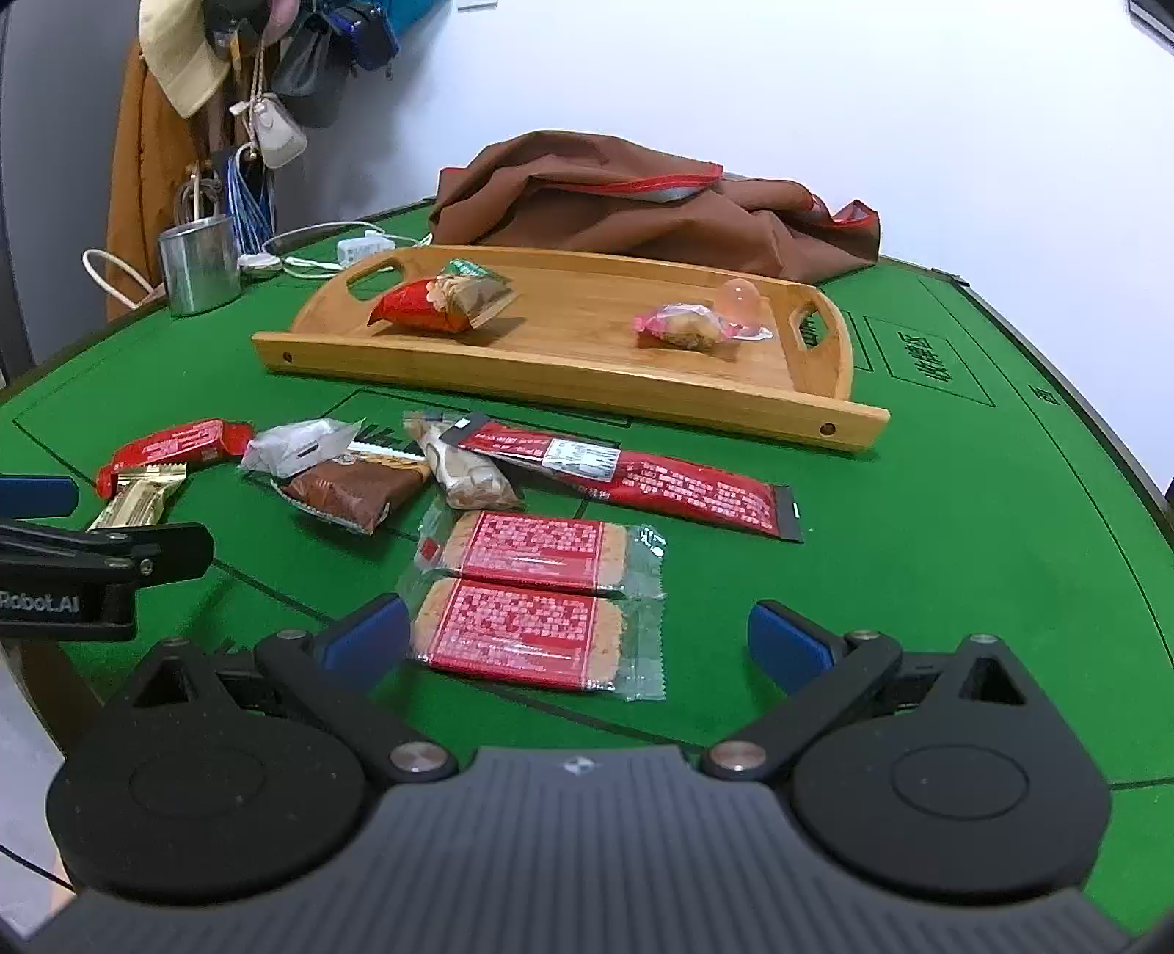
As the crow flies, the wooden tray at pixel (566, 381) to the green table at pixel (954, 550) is 0.209 m.
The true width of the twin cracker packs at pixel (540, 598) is 0.088 m.
